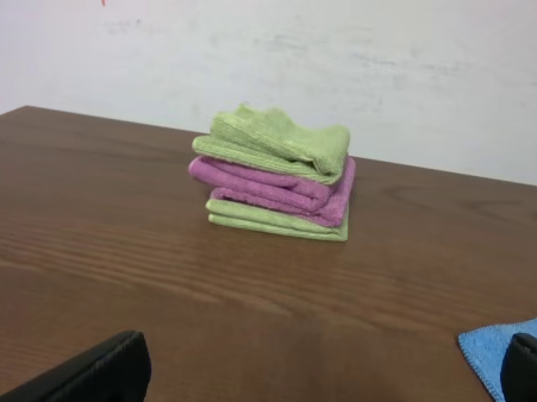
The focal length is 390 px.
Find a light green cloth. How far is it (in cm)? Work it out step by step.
Location: (256, 140)
Opposite edges: (212, 126), (345, 156)
Size in pixels = √((345 − 212)² + (156 − 126)²) = 136 px
Actual size ≈ 14.2 cm
Depth = focal length × actual size / size in pixels = 390 × 14.2 / 136 = 40.7 cm
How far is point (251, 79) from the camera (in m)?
0.631
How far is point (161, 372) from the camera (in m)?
0.267
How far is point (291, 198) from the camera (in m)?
0.397
